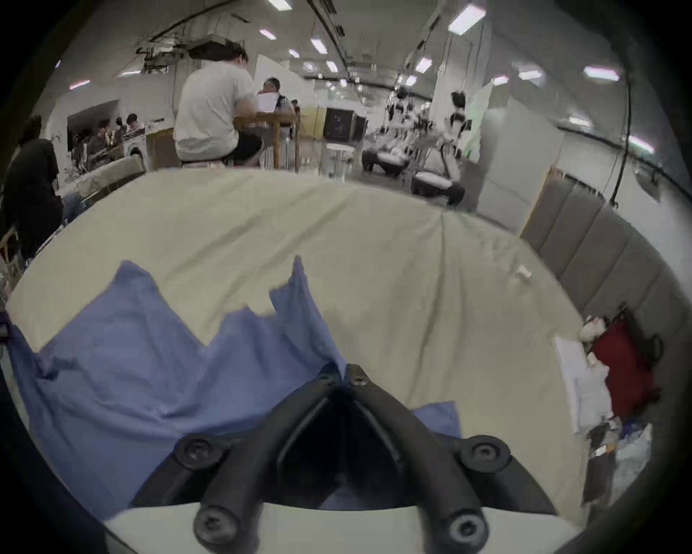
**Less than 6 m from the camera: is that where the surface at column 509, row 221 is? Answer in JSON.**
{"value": true}

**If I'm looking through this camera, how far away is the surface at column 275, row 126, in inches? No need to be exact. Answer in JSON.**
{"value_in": 48}

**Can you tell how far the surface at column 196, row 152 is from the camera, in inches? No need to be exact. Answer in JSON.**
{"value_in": 33}

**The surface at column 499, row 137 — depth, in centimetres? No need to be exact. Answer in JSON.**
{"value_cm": 169}

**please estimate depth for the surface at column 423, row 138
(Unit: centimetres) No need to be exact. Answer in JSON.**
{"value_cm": 270}

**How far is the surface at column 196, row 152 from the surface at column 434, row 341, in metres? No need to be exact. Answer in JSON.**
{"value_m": 1.43}

